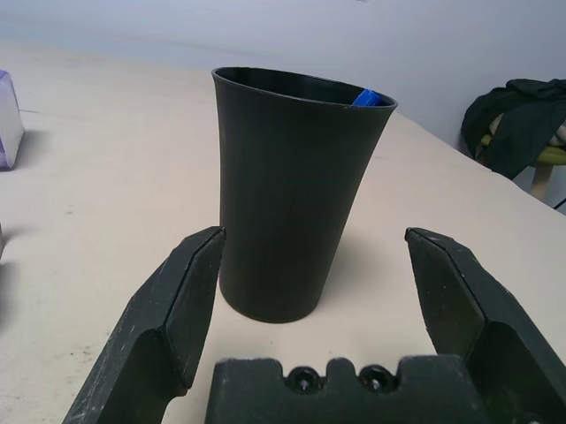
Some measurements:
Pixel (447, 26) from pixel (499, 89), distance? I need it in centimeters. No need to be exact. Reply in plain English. The estimated distance from pixel (499, 89) to pixel (447, 26) is 34 centimeters.
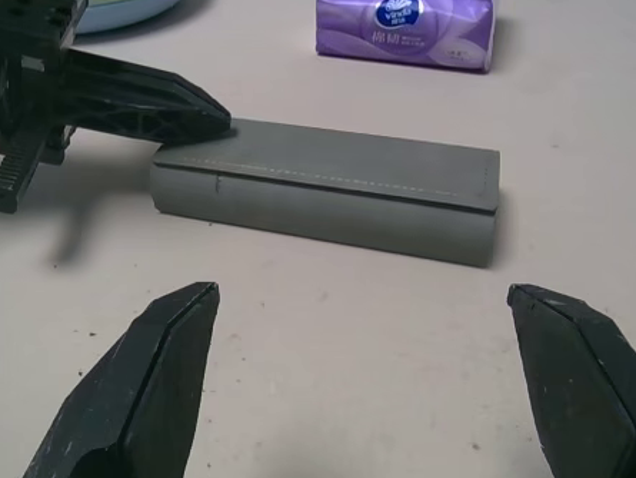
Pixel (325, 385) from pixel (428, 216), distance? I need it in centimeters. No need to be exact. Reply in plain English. The estimated distance from pixel (428, 216) to pixel (325, 385) is 8 centimeters.
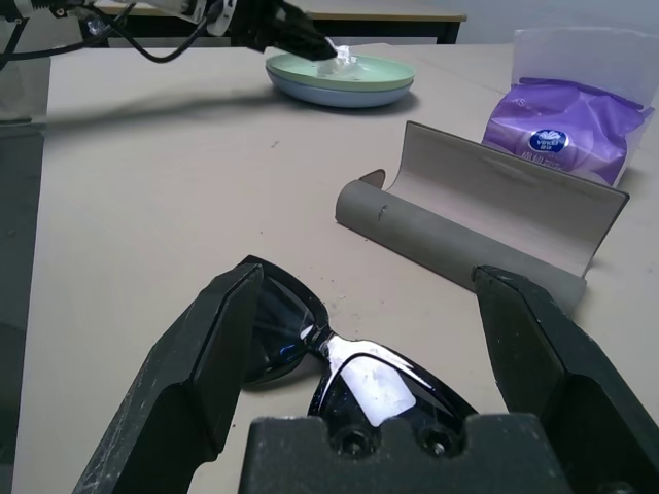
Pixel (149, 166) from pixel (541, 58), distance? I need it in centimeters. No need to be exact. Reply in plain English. The estimated distance from pixel (541, 58) to pixel (149, 166) is 35 centimeters.
